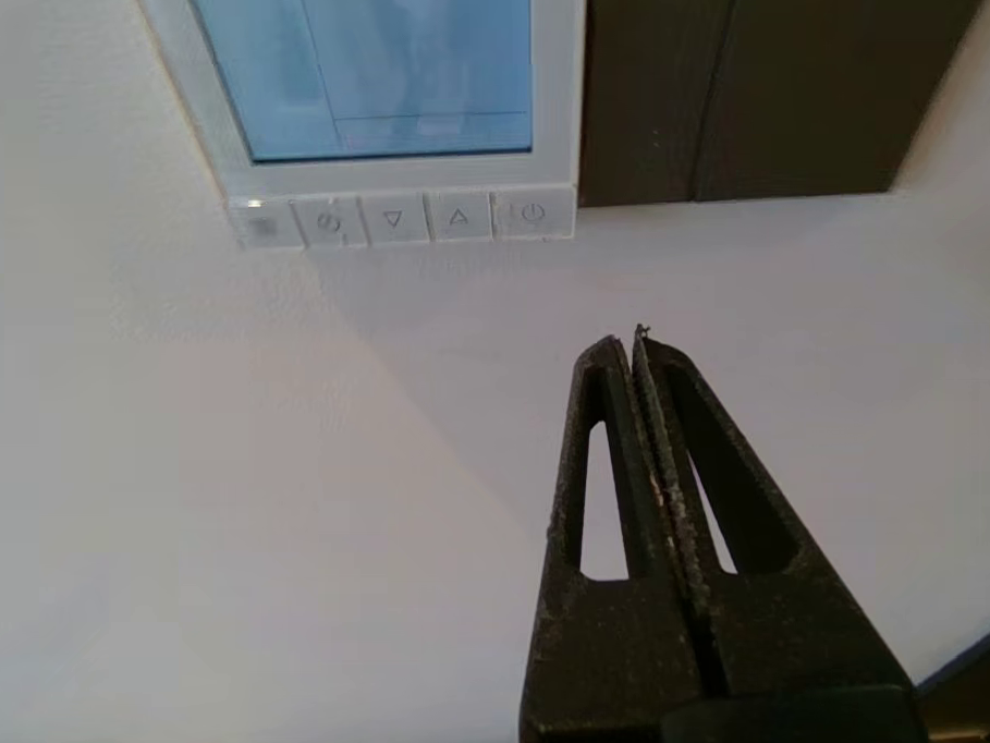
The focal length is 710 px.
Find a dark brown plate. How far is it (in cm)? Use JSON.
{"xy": [766, 94], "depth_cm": 15.2}
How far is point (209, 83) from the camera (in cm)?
13.9
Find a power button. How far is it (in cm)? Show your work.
Pixel: (533, 216)
Opposite edges: (493, 212), (574, 212)
Size in the image = 574 − 493 = 81 px
Physical size ≈ 1.9 cm
Depth = focal length × physical size / size in the image = 710 × 1.9 / 81 = 16.7 cm
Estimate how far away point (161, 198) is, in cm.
17.8
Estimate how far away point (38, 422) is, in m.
0.251
